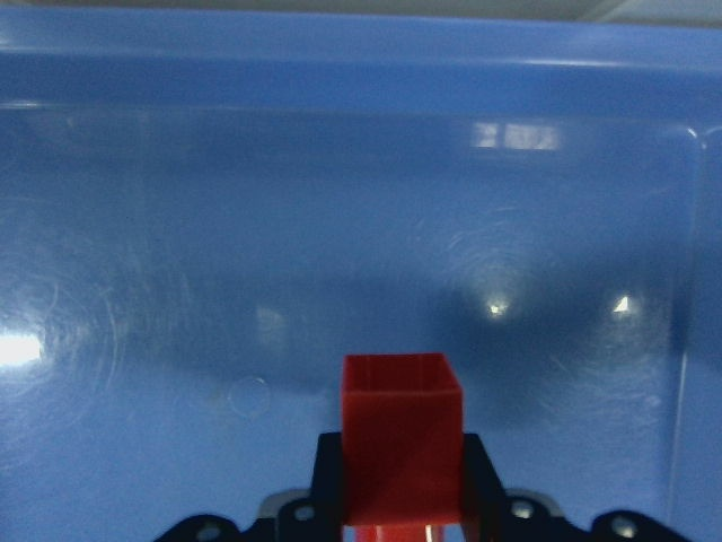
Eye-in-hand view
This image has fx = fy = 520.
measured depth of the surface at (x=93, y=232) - 19.7cm
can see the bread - No
